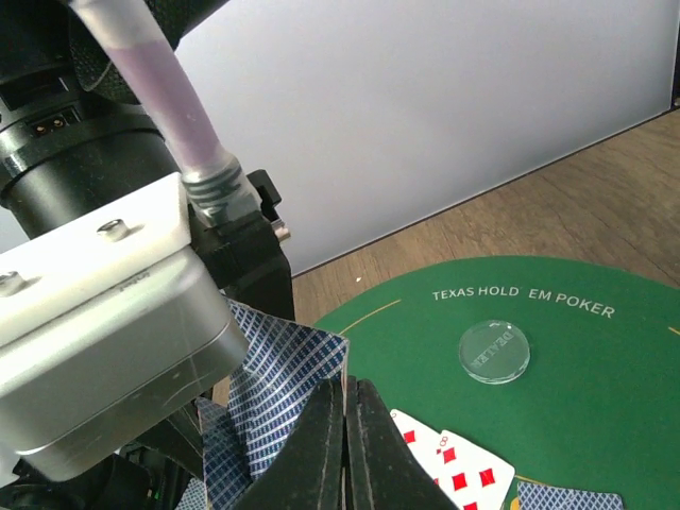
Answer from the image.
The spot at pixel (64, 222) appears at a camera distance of 13.0cm.
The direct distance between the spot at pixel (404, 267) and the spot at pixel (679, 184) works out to 29.4cm.
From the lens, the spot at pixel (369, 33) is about 45.7cm away.
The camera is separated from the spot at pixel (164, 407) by 7.6cm.
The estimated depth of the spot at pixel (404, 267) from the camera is 49.8cm.
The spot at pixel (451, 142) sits 55.4cm from the camera.
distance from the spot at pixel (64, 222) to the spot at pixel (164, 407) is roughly 8.5cm
